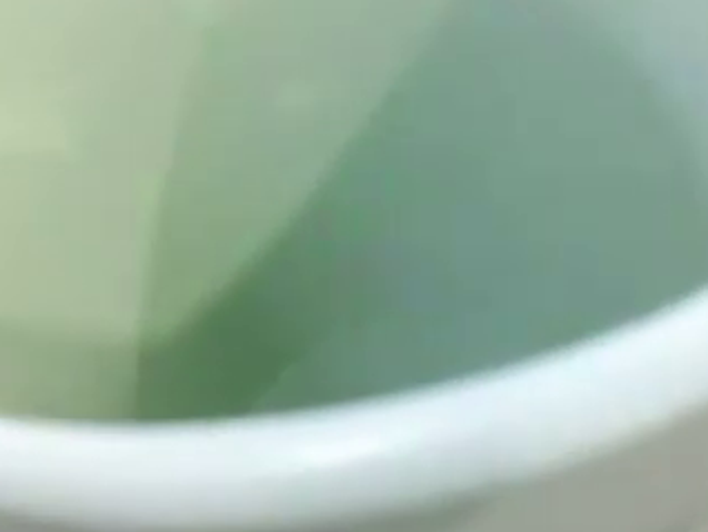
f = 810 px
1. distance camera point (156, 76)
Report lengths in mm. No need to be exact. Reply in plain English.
I'd estimate 112 millimeters.
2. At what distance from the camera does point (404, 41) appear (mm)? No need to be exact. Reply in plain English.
It's 117 millimeters away.
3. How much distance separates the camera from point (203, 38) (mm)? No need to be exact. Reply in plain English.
Around 113 millimeters.
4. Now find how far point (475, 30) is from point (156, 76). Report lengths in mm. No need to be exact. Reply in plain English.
Best guess: 46 millimeters.
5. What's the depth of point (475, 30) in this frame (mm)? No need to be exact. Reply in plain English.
Approximately 113 millimeters.
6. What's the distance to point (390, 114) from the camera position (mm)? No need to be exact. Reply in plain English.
It's 125 millimeters away.
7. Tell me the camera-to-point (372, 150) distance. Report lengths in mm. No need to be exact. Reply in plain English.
Looks like 128 millimeters.
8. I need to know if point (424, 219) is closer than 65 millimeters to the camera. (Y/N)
N.
